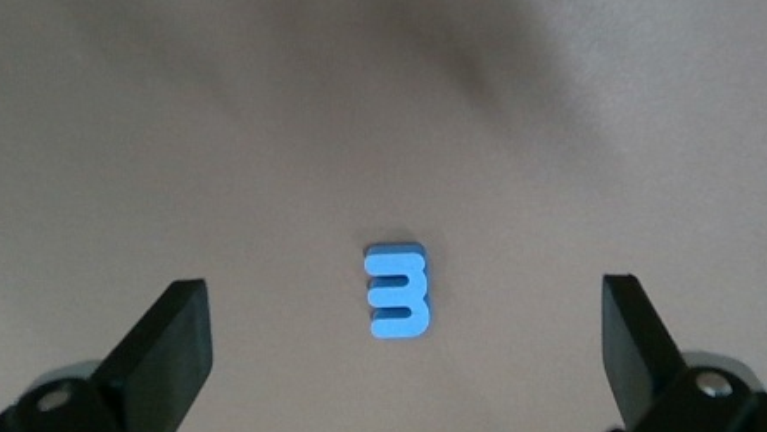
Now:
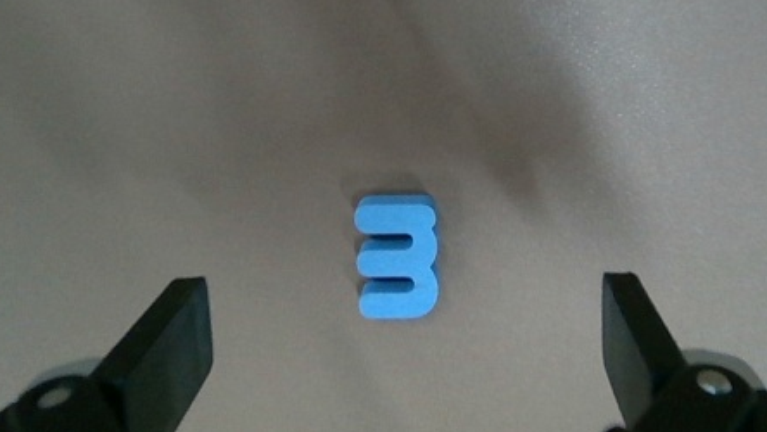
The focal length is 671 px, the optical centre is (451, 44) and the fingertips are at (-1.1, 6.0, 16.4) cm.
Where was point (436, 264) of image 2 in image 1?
[428, 296]
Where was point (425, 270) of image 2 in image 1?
[419, 301]
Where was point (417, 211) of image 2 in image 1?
[410, 258]
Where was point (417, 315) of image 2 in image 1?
[415, 334]
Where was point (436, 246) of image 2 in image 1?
[426, 282]
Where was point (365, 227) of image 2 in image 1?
[372, 270]
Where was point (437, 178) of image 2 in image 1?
[426, 231]
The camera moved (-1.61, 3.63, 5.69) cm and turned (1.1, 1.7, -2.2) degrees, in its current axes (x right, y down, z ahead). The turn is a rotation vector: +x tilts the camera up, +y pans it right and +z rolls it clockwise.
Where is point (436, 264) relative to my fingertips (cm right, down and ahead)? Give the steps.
Same point in image 1: (428, 296)
Lens distortion: small
Corrected for the turn = (428, 296) rotated by (-1.1, -1.7, 2.2) degrees = (398, 310)
Disparity in y = 310 − 264 = 46 px
Pixels from centre = 310 − 44 = 266 px
Depth = (focal length × move down − pixels from centre × move ahead) / disparity = (671 × 3.63 − 266 × 5.69) / 46 = (2435.73 − 1513.54) / 46 = 922.19 / 46 = 20.0 cm
Right of the camera = (x − centre x) × depth / focal length = (436 − 451) × 20.0 / 671 = -0.4 cm
Down from the camera = (y − centre y) × depth / focal length = (264 − 44) × 20.0 / 671 = 6.6 cm
Offset = (right, down, depth) − fingertips = (-0.4, 6.6, 20.0) − (-1.1, 6.0, 16.4) = (0.7, 0.6, 3.6) cm
If I closed now, would that point be between the fingertips? no
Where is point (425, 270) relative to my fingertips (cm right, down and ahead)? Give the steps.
Same point in image 1: (419, 301)
Lens distortion: small
Corrected for the turn = (419, 301) rotated by (-1.1, -1.7, 2.2) degrees = (389, 315)
Disparity in y = 315 − 270 = 45 px
Pixels from centre = 315 − 44 = 271 px
Depth = (focal length × move down − pixels from centre × move ahead) / disparity = (671 × 3.63 − 271 × 5.69) / 45 = (2435.73 − 1541.99) / 45 = 893.74 / 45 = 19.9 cm
Right of the camera = (x − centre x) × depth / focal length = (425 − 451) × 19.9 / 671 = -0.8 cm
Down from the camera = (y − centre y) × depth / focal length = (270 − 44) × 19.9 / 671 = 6.7 cm
Offset = (right, down, depth) − fingertips = (-0.8, 6.7, 19.9) − (-1.1, 6.0, 16.4) = (0.3, 0.7, 3.5) cm
If I closed now, would that point be between the fingertips? no
